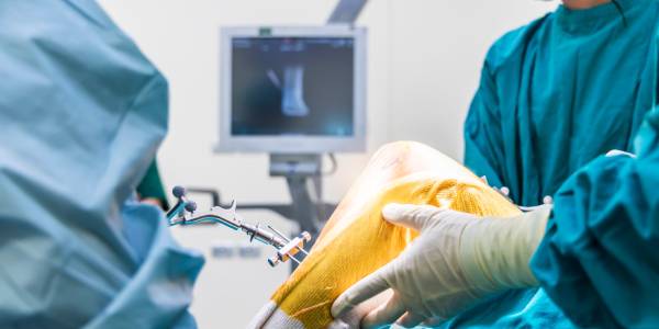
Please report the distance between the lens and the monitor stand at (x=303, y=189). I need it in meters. Approximately 2.928 meters.
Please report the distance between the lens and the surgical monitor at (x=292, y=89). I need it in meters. Approximately 2.980 meters.
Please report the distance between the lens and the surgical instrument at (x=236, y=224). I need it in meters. Approximately 1.733 meters.
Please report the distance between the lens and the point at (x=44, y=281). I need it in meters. Approximately 1.363 meters.
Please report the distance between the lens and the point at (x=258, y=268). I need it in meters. Approximately 3.294 meters.
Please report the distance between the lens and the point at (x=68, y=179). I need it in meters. Approximately 1.382 meters.
